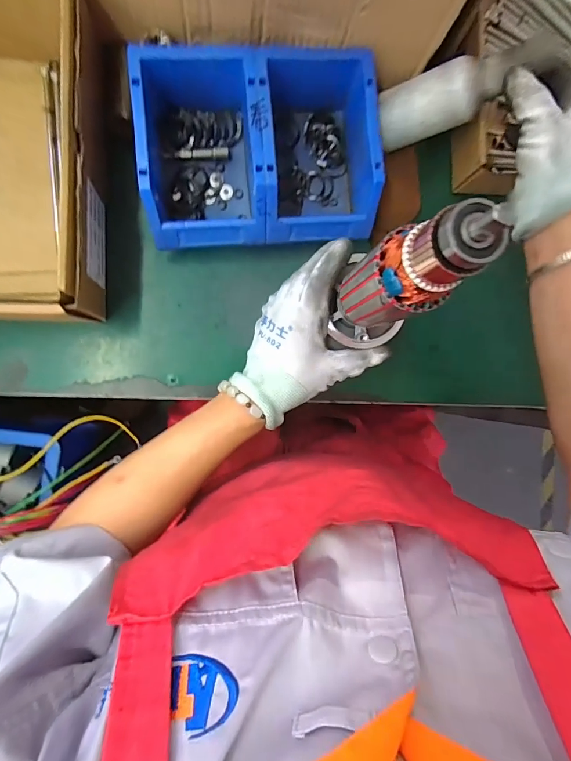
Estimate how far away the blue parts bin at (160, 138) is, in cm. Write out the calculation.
Edge pixels: (193, 46), (206, 248)
Physical span ≈ 19.0 cm
Span in the image = √((206 − 193)² + (248 − 46)²) = 202 px
Focal length ≈ 400 px
Distance = focal length × physical span / span in the image = 400 × 19.0 / 202 = 37.6 cm
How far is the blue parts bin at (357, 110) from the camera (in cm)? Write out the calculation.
Edge pixels: (318, 49), (325, 241)
Physical span ≈ 18.7 cm
Span in the image = √((325 − 318)² + (241 − 49)²) = 192 px
Distance = focal length × physical span / span in the image = 400 × 18.7 / 192 = 39.0 cm
